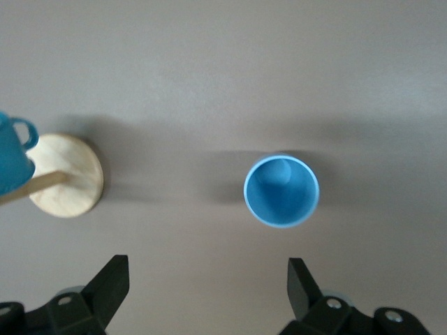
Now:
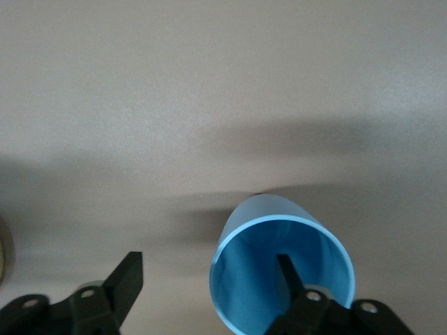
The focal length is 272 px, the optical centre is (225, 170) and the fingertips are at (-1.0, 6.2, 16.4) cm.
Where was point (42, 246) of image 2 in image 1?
[128, 178]
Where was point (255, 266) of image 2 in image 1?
[267, 195]
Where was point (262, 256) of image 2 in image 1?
[272, 192]
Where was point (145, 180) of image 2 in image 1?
[200, 139]
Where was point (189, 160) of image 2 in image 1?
[229, 128]
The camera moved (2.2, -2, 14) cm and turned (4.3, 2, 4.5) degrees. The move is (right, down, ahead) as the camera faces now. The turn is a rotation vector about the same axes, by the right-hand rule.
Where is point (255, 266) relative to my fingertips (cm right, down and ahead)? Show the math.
Match in image 1: (267, 195)
Lens distortion: small
Without the rotation = (267, 195) rotated by (-4.3, -2, -4.5) degrees = (260, 213)
Shift in y = 213 - 266 = -53 px
Pixels from centre = 213 - 170 = 43 px
Depth = (focal length * move down - pixels from centre * move ahead) / shift = (272 * (-2) - 43 * 14) / (-53) = (-544 - 602) / (-53) = -1146 / (-53) = 21.6 cm
Right of the camera = (x - centre x) * depth / focal length = (255 - 225) * 21.6 / 272 = 2.4 cm
Down from the camera = (y - centre y) * depth / focal length = (266 - 170) * 21.6 / 272 = 7.6 cm
From the fingertips = (right, down, depth) - fingertips = (2.4, 7.6, 21.6) - (-1.0, 6.2, 16.4) = (3.4, 1.4, 5.2) cm
Is that point where the fingertips would close? no
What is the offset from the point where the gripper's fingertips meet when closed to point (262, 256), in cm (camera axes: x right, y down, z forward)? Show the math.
Match in image 1: (272, 192)
Lens distortion: small
Without the rotation = (272, 192) rotated by (-4.3, -2, -4.5) degrees = (265, 209)
Shift in y = 209 - 256 = -47 px
Pixels from centre = 209 - 170 = 39 px
Depth = (focal length * move down - pixels from centre * move ahead) / shift = (272 * (-2) - 39 * 14) / (-47) = (-544 - 546) / (-47) = -1090 / (-47) = 23.2 cm
Right of the camera = (x - centre x) * depth / focal length = (262 - 225) * 23.2 / 272 = 3.2 cm
Down from the camera = (y - centre y) * depth / focal length = (256 - 170) * 23.2 / 272 = 7.3 cm
From the fingertips = (right, down, depth) - fingertips = (3.2, 7.3, 23.2) - (-1.0, 6.2, 16.4) = (4.2, 1.1, 6.8) cm
Is that point where the fingertips would close? no
